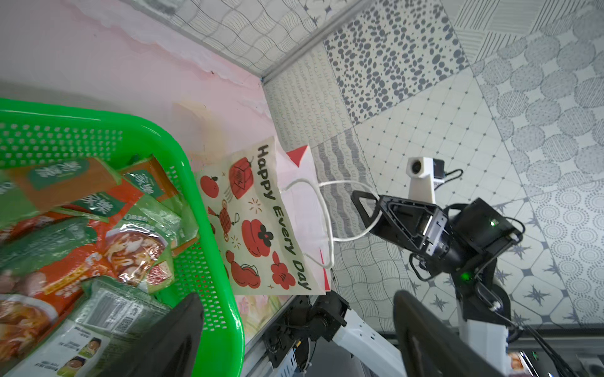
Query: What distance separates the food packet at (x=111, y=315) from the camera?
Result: 23.7 centimeters
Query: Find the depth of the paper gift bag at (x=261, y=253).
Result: 30.7 centimeters
